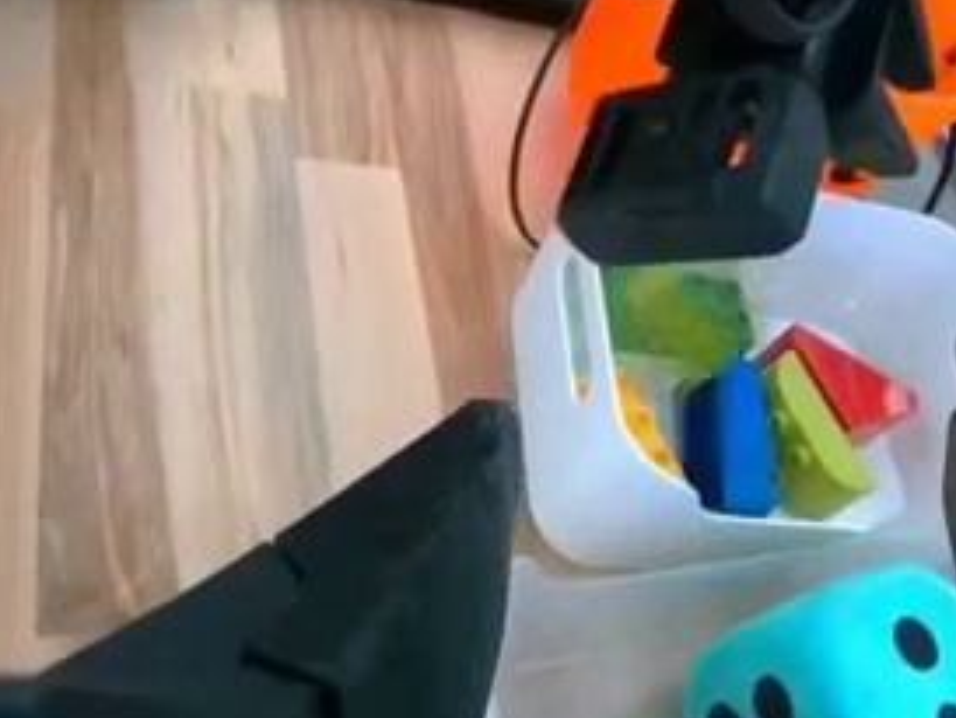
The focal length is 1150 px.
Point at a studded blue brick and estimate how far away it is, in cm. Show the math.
Position in the image: (733, 474)
Edges: (679, 443), (773, 435)
Size in pixels = √((773 - 679)² + (443 - 435)²) = 94 px
Real size ≈ 3.7 cm
Distance = focal length × real size / size in pixels = 1150 × 3.7 / 94 = 45.3 cm
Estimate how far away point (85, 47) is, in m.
0.43
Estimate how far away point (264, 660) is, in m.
0.06
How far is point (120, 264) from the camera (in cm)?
38.9
